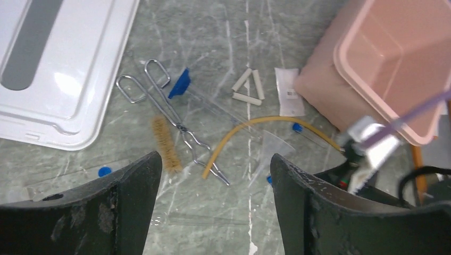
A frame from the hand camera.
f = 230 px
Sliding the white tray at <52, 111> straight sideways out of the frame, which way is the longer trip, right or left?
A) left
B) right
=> B
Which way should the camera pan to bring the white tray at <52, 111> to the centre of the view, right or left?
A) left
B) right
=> A
